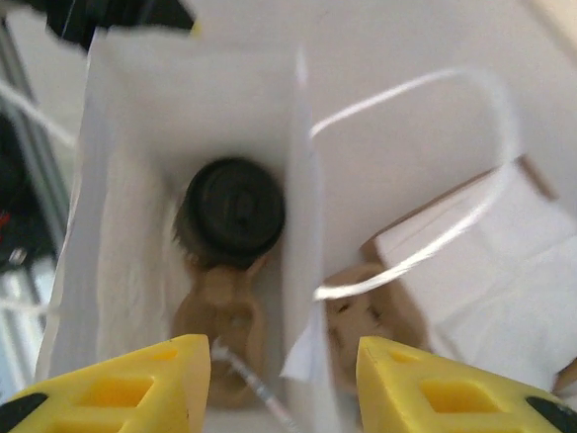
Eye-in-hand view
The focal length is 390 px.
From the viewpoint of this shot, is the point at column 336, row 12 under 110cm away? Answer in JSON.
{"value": true}

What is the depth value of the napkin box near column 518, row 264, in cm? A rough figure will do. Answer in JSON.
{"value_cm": 41}

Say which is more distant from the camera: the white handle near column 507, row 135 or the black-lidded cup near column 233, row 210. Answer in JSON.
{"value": "white handle"}

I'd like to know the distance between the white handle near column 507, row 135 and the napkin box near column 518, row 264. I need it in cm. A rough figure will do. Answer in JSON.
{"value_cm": 19}

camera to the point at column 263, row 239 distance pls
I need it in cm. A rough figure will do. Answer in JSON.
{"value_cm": 31}

